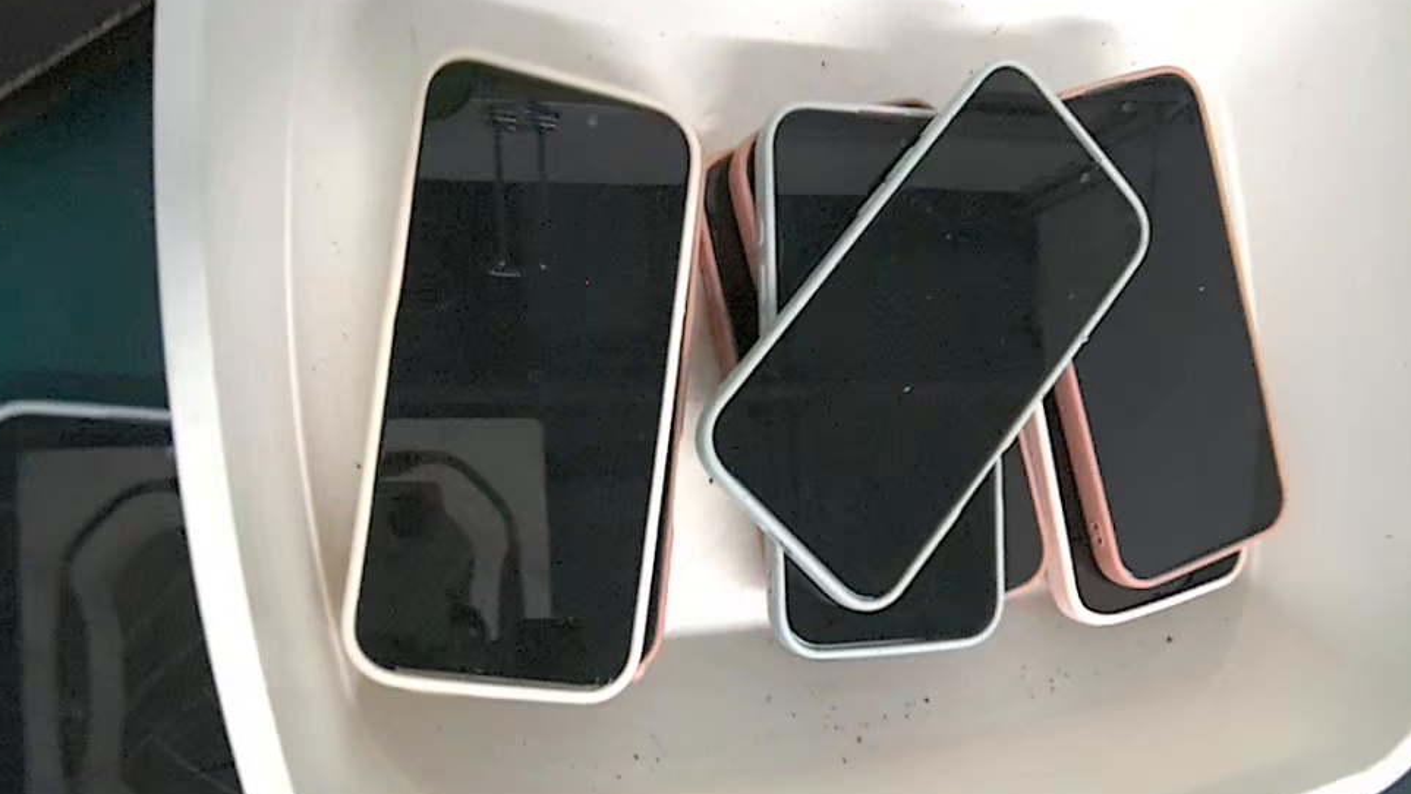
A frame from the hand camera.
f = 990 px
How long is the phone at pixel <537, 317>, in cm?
It measures roughly 14.8 cm.
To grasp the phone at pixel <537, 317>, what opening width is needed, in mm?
Probably around 74 mm.
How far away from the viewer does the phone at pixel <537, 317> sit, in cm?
Depth: 24.9 cm.
